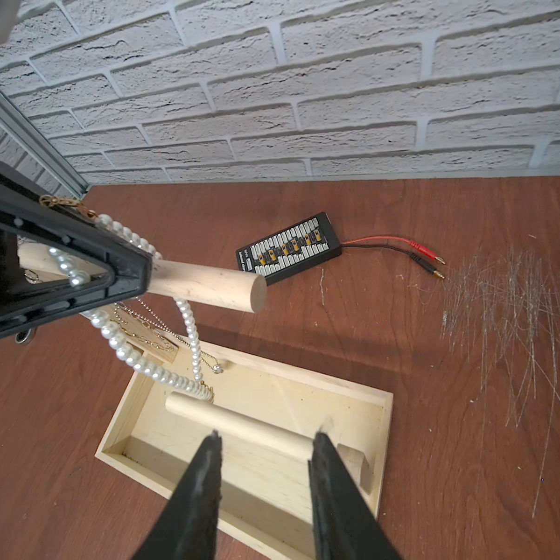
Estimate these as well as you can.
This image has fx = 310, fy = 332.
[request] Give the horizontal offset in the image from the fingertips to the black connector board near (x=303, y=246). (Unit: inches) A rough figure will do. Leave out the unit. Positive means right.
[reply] 2
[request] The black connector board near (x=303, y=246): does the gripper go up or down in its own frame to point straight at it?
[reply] down
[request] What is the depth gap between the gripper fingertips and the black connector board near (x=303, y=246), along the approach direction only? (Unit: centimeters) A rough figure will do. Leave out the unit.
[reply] 34
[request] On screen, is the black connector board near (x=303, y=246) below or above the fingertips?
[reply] above
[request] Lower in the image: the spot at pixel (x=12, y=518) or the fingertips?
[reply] the spot at pixel (x=12, y=518)
